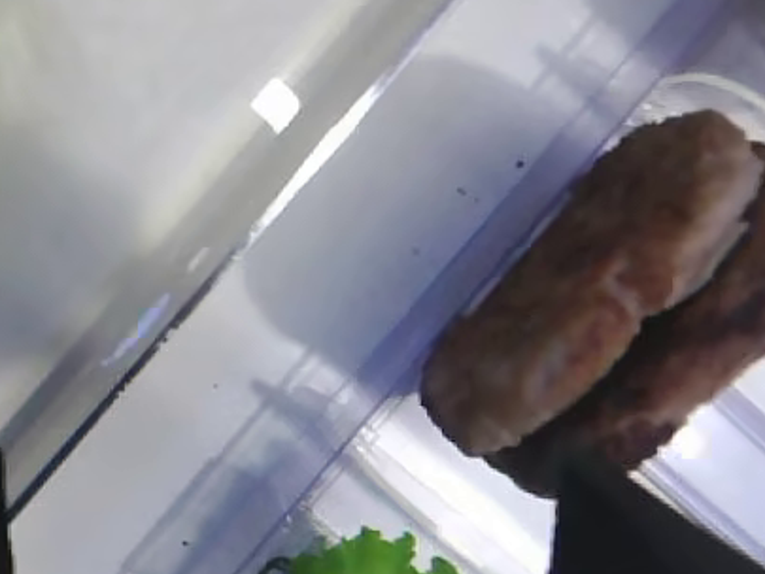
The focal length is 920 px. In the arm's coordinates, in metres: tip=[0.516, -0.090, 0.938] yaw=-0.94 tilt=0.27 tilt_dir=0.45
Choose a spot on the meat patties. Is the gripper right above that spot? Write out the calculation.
Meat patties: pixel (624, 316)
Going straight down, the gripper lands at: (264, 347)
Error right in the image ~ 0.059 m
Error up in the image ~ 0.020 m
Image right, in the arm's axes = (cos(yaw), sin(yaw)) = (cos(-0.94), sin(-0.94)) = (0.590, -0.808)
Image up, in the arm's axes = (-sin(yaw), cos(yaw)) = (0.808, 0.590)
Move = error right * image right + error up * image up = 0.059 * (0.590, -0.808) + 0.020 * (0.808, 0.590) = (0.051, -0.036) m
Goal = tip + move = (0.516, -0.090) + (0.051, -0.036) = (0.567, -0.126) m
Distance to move = sqrt(0.051**2 + (-0.036)**2) = 0.062 m
Lined up (within 0.02 m)? 0.062 >= 0.02, so no
